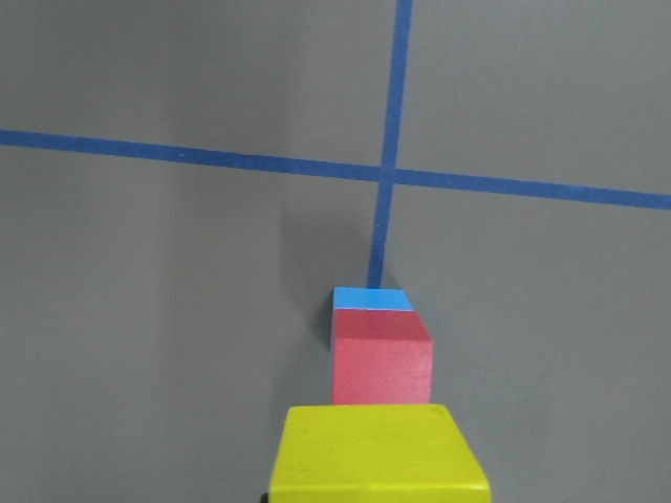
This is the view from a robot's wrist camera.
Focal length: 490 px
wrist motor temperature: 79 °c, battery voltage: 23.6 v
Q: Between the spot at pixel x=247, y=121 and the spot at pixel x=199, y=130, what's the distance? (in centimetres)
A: 3.2 cm
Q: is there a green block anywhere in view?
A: no, there's no green block in view.
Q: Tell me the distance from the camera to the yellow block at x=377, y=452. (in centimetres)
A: 13.2 cm
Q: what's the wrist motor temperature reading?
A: 79 °c
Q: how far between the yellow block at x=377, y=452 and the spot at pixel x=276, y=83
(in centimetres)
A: 24.8 cm
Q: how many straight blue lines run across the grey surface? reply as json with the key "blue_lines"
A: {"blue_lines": 2}
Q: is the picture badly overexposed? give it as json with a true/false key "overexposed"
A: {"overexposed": false}
